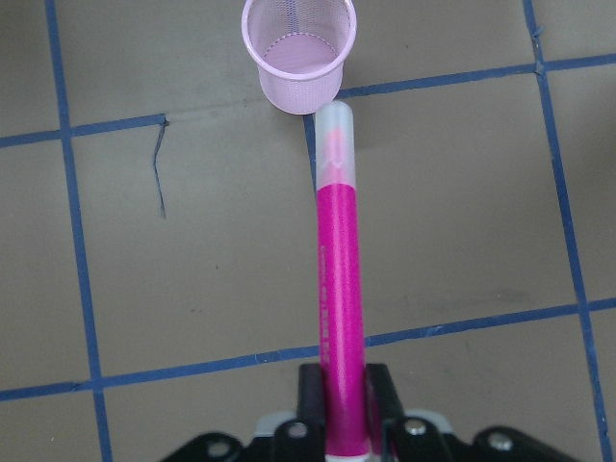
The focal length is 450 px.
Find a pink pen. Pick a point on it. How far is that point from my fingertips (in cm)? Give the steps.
Where the fingertips would meet: pixel (342, 392), depth ≈ 16.0 cm
Pink pen: pixel (343, 365), depth ≈ 14.8 cm
Forward = object depth - fingertip depth = 14.8 - 16.0 = -1.2 cm
Right of the fingertips ≈ -0.1 cm
Down from the fingertips ≈ -1.3 cm
Straight-line distance = √(forward² + right² + down²) = √((-1.2)² + (-0.1)² + (-1.3)²) = 1.8 cm
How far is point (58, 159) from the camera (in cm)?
44.0
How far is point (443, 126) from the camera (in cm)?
44.6
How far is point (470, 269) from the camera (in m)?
0.441
